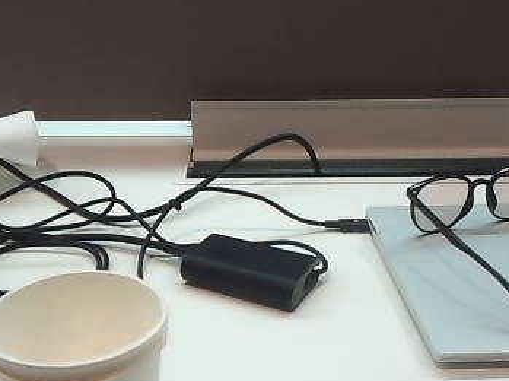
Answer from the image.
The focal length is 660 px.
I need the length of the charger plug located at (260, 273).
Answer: 9.8 cm.
